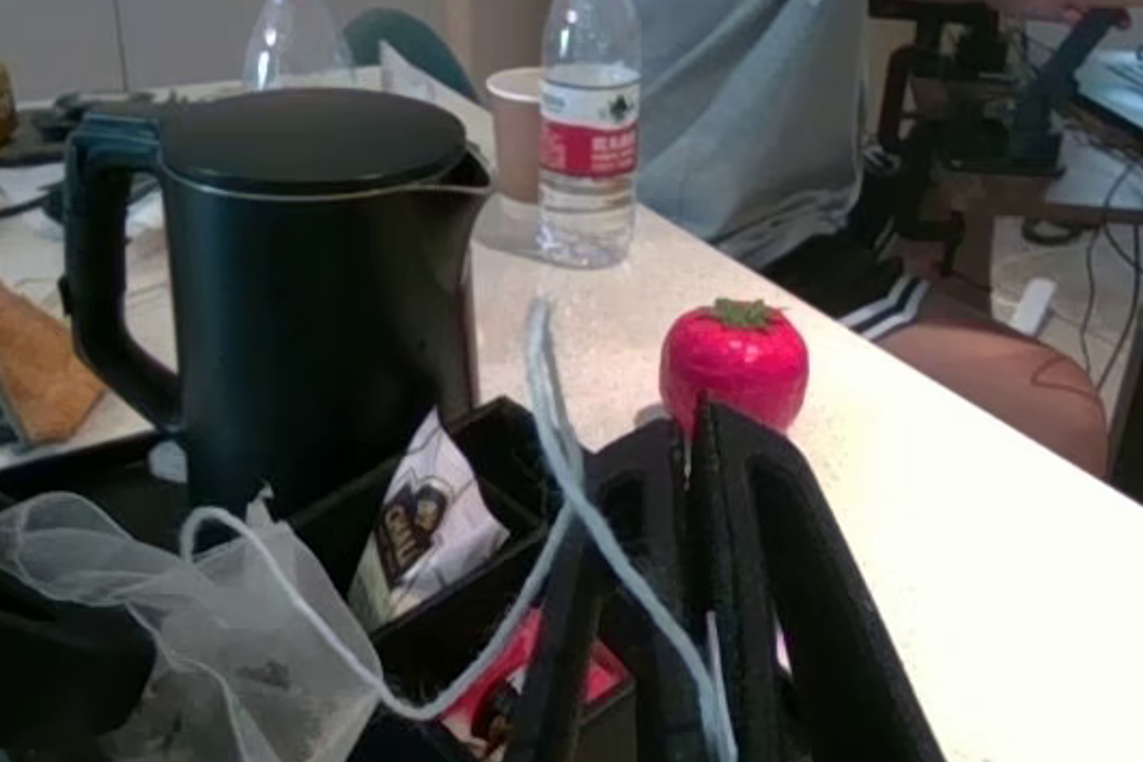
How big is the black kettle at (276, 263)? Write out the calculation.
Real size ≈ 16.5 cm
Opposite edges: (272, 491), (280, 91)
Apparent size = √((280 − 272)² + (491 − 91)²) = 400 px
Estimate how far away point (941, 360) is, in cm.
127.9
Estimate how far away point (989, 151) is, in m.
1.306
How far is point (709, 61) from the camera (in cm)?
126.6
